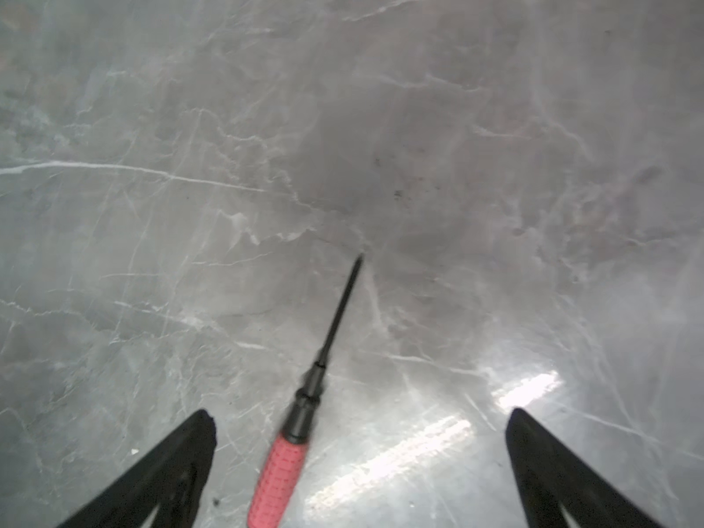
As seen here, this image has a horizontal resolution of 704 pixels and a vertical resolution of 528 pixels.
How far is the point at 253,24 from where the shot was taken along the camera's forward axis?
0.193 m

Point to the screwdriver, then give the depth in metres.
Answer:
(310, 388), 0.177 metres

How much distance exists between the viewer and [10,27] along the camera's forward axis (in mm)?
242

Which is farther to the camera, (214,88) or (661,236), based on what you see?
(214,88)

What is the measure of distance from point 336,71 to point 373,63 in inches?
0.89

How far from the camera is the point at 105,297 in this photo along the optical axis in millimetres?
218

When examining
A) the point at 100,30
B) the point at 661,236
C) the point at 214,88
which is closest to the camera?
the point at 661,236

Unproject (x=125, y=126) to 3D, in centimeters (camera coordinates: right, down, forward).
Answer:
(-17.0, -9.6, 21.5)

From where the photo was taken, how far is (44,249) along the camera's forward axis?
23.2cm

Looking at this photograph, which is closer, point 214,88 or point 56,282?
point 214,88

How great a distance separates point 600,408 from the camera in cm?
15.2

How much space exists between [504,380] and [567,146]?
12.0 cm

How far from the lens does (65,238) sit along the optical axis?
22.7cm

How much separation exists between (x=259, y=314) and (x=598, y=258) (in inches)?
7.55

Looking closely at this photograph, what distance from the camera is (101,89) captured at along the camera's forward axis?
220 mm

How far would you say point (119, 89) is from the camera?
8.51 inches

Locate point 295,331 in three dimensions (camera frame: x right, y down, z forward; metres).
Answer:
(-0.036, 0.040, 0.186)

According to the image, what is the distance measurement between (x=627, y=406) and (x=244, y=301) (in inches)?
8.48
